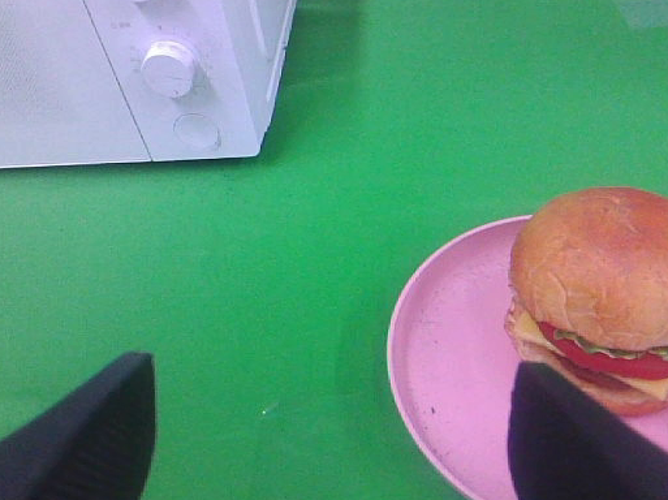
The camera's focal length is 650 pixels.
When a scanner sweeps this picture from top to bottom, does it reach the burger later than the round button located at (195, 129)?
A: no
B: yes
B
If this photo were flipped upside down, would the round button located at (195, 129) appear below the burger?
A: yes
B: no
A
Of right or left, which half of the picture lacks the burger?
A: left
B: right
A
Suppose the image is mirrored across its vertical midline. Is the round button located at (195, 129) then right or left of centre?
A: left
B: right
B
In the camera image, which one lacks the other on its right side: the round button located at (195, 129) or the burger?
A: the round button
B: the burger
B
With only the camera's flash as light, would the burger receive less flash light than the round button located at (195, 129)?
A: no
B: yes
A
